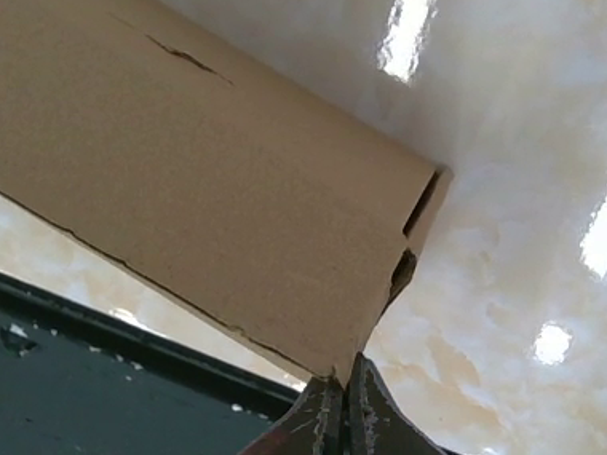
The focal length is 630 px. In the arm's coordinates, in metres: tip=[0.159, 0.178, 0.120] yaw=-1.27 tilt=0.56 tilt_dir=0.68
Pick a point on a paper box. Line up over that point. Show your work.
Paper box: pixel (157, 168)
Going straight down, the gripper lands at: (415, 239)
Gap right in the image: about -0.052 m
Gap up in the image: about 0.043 m
Image right, in the arm's axes = (cos(yaw), sin(yaw)) = (cos(-1.27), sin(-1.27)) = (0.296, -0.955)
Image up, in the arm's axes = (-sin(yaw), cos(yaw)) = (0.955, 0.296)
Move = gap right * image right + gap up * image up = -0.052 * (0.296, -0.955) + 0.043 * (0.955, 0.296) = (0.026, 0.062) m
Target = tip + move = (0.159, 0.178) + (0.026, 0.062) = (0.185, 0.240) m
Length of the move = sqrt(0.026^2 + 0.062^2) = 0.067 m
Lined up already (within 0.02 m)? 0.067 >= 0.02, so no
